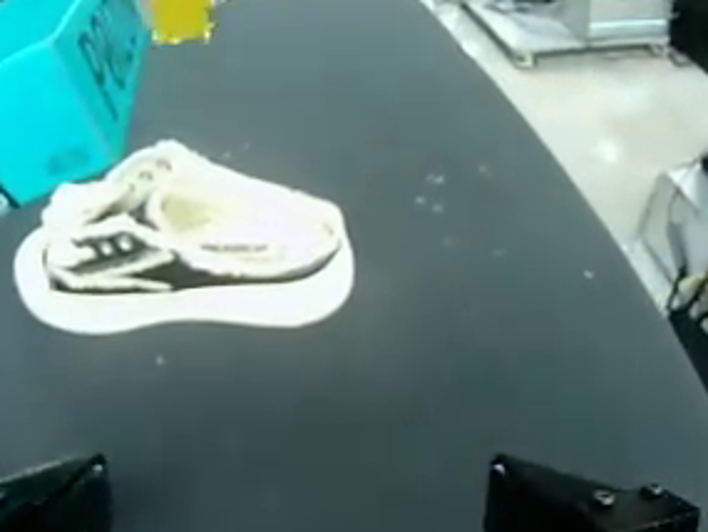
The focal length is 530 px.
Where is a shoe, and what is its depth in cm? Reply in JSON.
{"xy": [177, 237], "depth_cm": 29.4}
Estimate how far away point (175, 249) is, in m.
0.29
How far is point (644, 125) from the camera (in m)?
1.43
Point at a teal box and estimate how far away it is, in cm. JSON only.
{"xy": [18, 108], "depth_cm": 43.3}
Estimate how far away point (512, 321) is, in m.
0.30
